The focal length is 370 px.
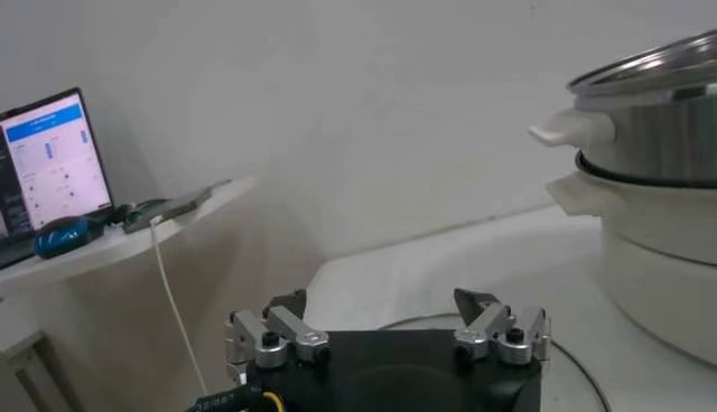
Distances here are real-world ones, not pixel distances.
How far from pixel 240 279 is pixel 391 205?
36.9cm

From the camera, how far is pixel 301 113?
66.7cm

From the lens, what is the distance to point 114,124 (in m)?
0.73

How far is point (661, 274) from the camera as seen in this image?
10.77 inches

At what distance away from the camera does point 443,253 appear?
0.60 metres

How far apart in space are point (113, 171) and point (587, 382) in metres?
0.87

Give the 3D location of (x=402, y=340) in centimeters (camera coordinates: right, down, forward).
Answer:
(1.8, 5.9, 16.5)

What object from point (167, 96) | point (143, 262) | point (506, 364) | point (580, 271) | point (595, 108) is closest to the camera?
point (506, 364)

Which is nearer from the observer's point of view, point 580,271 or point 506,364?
point 506,364

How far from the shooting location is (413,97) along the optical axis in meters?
0.63

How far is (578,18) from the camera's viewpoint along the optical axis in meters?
0.56

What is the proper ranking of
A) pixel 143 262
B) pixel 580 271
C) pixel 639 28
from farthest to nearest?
pixel 143 262 > pixel 639 28 > pixel 580 271

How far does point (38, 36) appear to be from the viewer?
706 millimetres

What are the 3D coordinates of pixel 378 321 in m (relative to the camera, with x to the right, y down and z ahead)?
(0.020, 0.141, 0.463)

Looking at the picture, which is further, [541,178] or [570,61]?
[541,178]

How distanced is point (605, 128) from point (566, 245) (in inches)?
10.88

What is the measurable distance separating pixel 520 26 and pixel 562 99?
13.5 centimetres

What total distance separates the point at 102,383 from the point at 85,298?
258 millimetres

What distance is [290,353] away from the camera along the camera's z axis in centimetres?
16.4

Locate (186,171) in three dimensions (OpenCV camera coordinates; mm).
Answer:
(-353, -76, 737)

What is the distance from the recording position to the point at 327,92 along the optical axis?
650 mm

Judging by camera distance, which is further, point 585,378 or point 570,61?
point 570,61

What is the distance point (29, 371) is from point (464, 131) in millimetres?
1163
